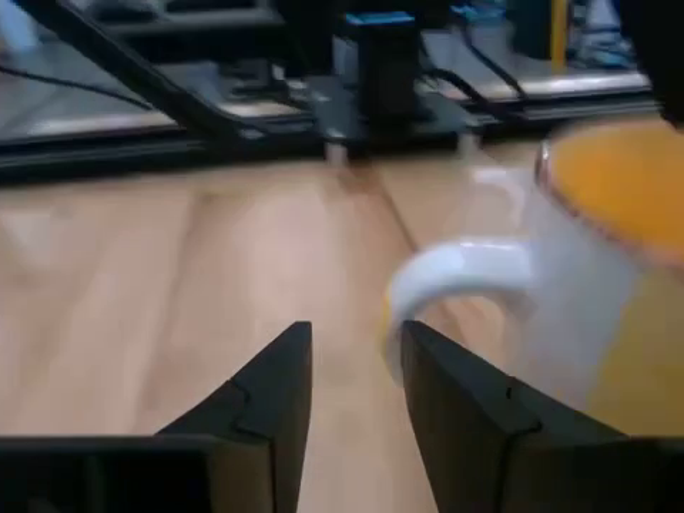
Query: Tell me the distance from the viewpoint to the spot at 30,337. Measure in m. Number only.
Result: 0.209
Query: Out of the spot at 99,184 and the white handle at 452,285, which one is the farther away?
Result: spot at 99,184
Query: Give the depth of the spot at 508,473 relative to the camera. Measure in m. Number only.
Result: 0.061
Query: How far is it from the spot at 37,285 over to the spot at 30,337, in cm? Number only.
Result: 4.4
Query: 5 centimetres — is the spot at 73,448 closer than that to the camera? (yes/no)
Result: yes
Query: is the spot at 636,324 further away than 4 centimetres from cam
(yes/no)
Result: yes
